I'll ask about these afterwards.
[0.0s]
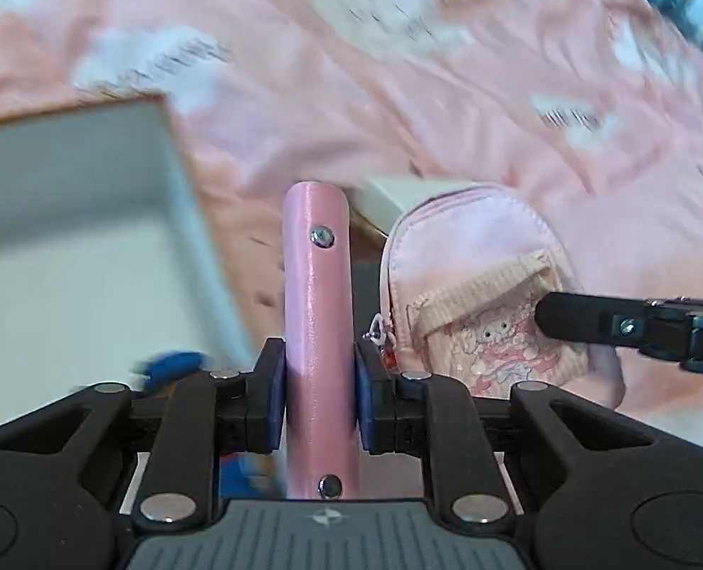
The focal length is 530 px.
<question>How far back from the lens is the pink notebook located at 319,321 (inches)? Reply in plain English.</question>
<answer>It's 5.5 inches away.</answer>
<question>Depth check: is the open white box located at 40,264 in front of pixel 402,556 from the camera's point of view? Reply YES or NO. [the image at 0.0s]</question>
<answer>NO</answer>
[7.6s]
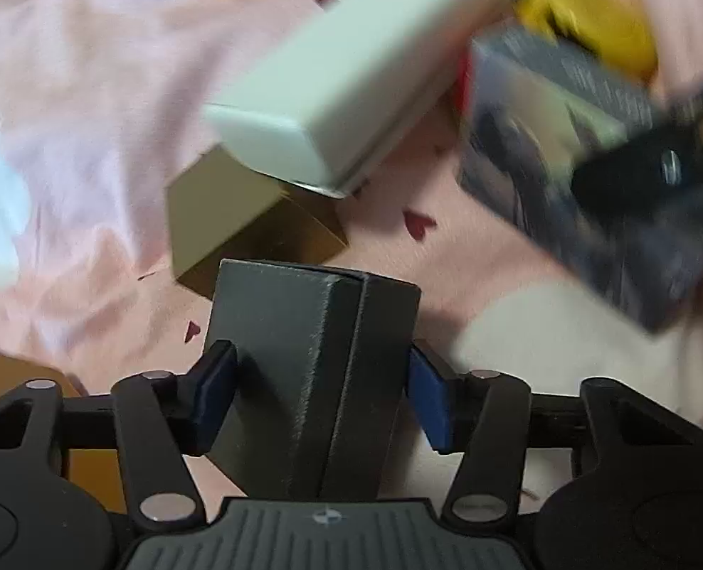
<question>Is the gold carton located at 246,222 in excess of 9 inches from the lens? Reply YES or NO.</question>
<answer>NO</answer>
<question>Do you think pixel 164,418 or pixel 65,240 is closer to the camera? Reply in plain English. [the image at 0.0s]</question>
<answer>Pixel 164,418 is in front.</answer>
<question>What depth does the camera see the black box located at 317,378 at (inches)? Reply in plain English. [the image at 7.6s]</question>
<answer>It's about 5.2 inches away.</answer>
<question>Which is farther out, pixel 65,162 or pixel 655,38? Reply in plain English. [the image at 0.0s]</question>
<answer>Pixel 655,38 sits farther back.</answer>
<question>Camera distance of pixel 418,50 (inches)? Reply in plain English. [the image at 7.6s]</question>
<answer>The depth is 6.5 inches.</answer>
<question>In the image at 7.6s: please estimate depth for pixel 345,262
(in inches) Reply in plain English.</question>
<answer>About 7.7 inches from the camera.</answer>
